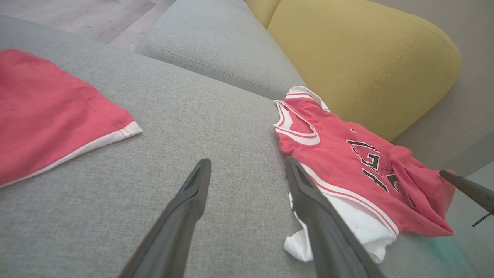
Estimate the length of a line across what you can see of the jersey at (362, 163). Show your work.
True span ≈ 33.7 cm
Edges: (298, 86), (423, 235)
Span in pixels = √((423 - 298)² + (235 - 86)²) = 194 px
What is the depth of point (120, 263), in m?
0.111
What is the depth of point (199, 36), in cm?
51.5
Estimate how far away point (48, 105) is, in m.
0.142
